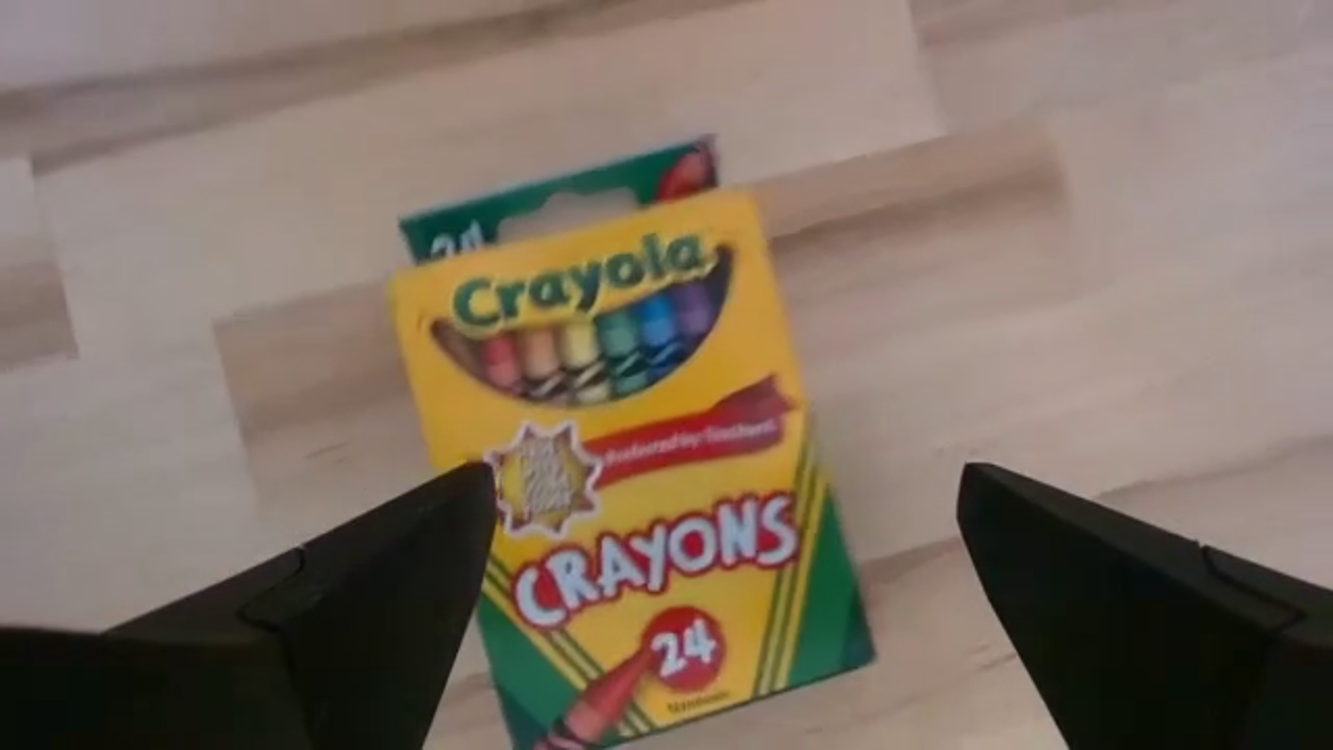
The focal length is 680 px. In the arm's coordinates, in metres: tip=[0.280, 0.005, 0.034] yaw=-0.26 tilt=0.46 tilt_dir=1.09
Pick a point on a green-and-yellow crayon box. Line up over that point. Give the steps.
Green-and-yellow crayon box: at (623, 436)
Going straight down, the gripper lands at: (720, 493)
Offset right in the picture: about -0.017 m
Offset up in the picture: about 0.011 m
Picture right, in the arm's axes = (cos(yaw), sin(yaw)) = (cos(-0.26), sin(-0.26)) = (0.966, -0.257)
Picture up, in the arm's axes = (-sin(yaw), cos(yaw)) = (0.257, 0.966)
Move = offset right * picture right + offset up * picture up = -0.017 * (0.966, -0.257) + 0.011 * (0.257, 0.966) = (-0.014, 0.015) m
New position = tip + move = (0.280, 0.005) + (-0.014, 0.015) = (0.266, 0.020) m
Distance to move = sqrt((-0.014)^2 + 0.015^2) = 0.021 m
Lined up before moving (within 0.02 m)? 0.021 >= 0.02, so no
